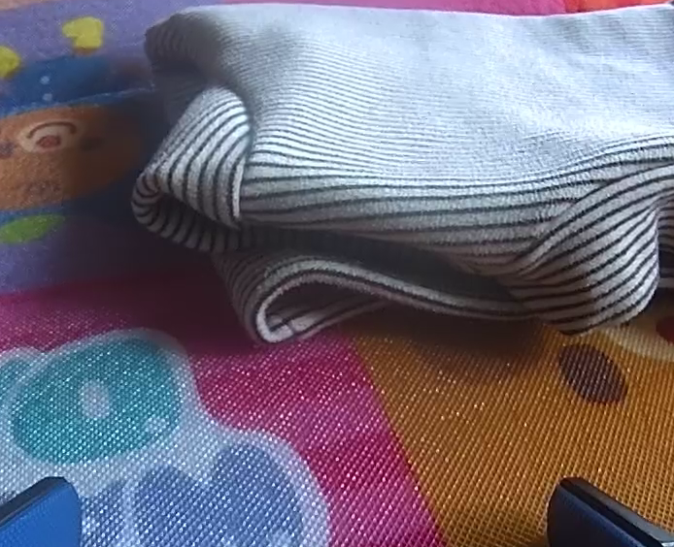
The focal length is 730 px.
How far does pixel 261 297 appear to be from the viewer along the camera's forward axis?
181mm

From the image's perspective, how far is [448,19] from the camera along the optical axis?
12.43 inches

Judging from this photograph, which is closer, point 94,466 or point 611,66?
point 94,466

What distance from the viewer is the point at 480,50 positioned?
11.63 inches

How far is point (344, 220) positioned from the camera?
7.01 inches

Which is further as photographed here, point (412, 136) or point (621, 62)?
point (621, 62)

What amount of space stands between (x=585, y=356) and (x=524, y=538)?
0.064m

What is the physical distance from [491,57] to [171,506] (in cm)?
22.3

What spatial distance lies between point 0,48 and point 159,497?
0.836ft

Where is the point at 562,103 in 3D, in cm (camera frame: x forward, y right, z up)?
(25.7, 8.3, 6.4)

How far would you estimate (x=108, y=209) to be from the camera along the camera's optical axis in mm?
251

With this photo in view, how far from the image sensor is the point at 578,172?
184mm

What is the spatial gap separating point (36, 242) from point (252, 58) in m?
0.097

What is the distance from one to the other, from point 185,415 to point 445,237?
78 mm

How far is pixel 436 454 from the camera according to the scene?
0.167 metres

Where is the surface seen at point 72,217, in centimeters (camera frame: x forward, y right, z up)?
(24.8, -9.4, 2.1)

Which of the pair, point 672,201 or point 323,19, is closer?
point 672,201

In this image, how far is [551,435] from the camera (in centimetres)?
17.2

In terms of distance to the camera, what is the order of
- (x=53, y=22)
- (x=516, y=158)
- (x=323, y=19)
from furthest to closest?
1. (x=53, y=22)
2. (x=323, y=19)
3. (x=516, y=158)

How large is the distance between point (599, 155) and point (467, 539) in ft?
0.352

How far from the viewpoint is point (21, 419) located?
6.76 inches

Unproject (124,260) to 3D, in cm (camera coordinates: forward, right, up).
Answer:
(22.6, -6.7, 0.5)

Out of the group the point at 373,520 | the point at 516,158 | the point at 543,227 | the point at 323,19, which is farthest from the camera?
the point at 323,19
